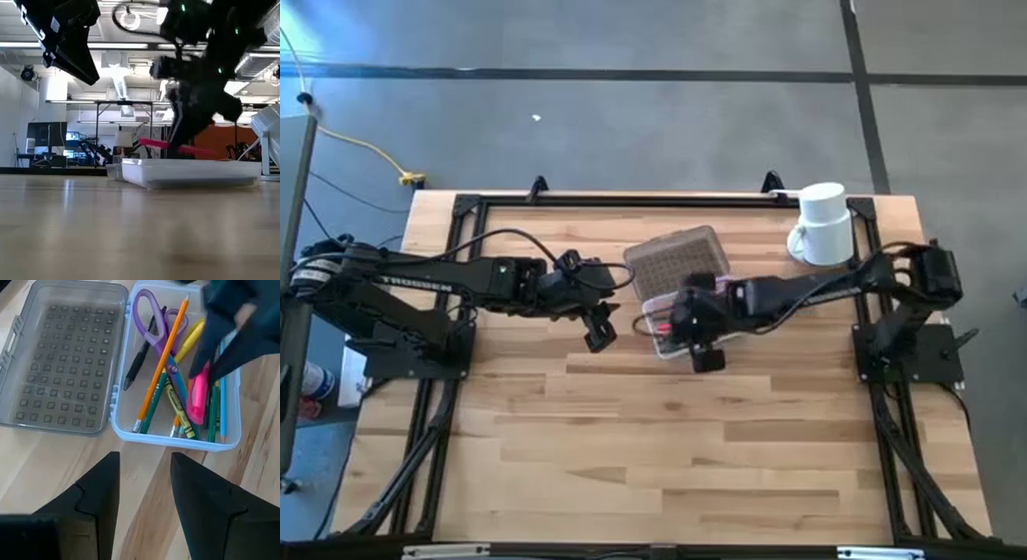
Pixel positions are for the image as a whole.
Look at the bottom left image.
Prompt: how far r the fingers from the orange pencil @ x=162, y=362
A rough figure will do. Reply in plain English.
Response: The separation between the fingertips and the orange pencil @ x=162, y=362 measures 21 centimetres.

